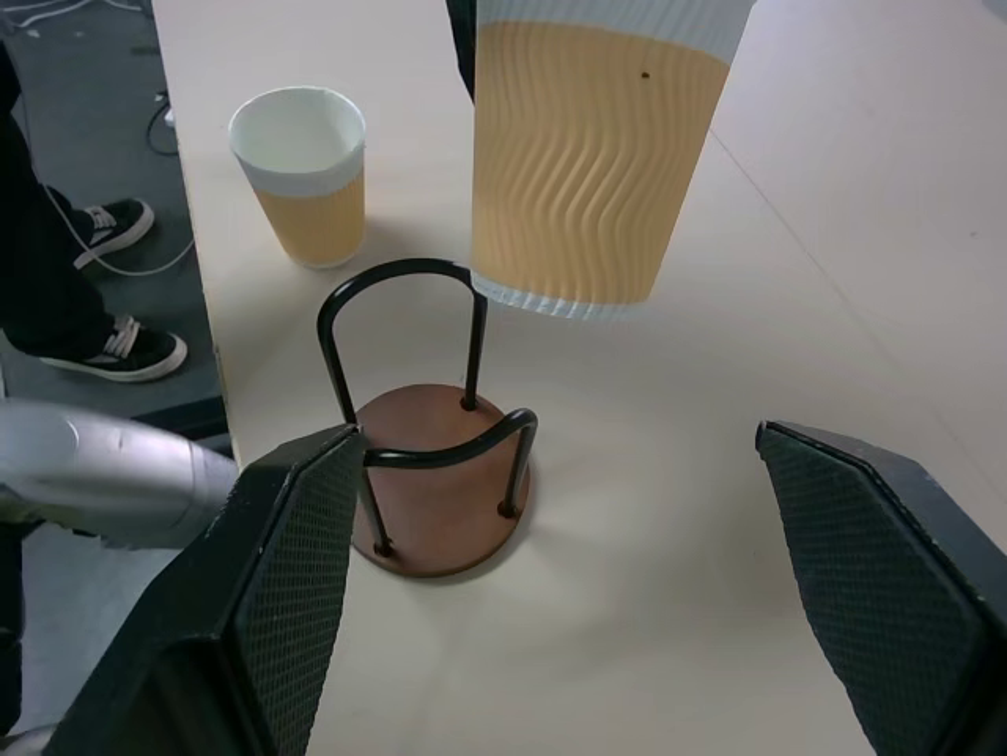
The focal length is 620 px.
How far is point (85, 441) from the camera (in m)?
0.42
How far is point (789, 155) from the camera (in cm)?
49.1
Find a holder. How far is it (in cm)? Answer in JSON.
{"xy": [452, 495], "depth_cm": 32.1}
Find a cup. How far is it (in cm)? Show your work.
Position in the image: (295, 134)
Edge pixels: (296, 87), (296, 260)
Apparent span = 260 - 87 = 173 px
True span ≈ 9.8 cm
Depth = focal length · true span / apparent span = 620 · 9.8 / 173 = 35.1 cm
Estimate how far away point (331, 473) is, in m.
0.09
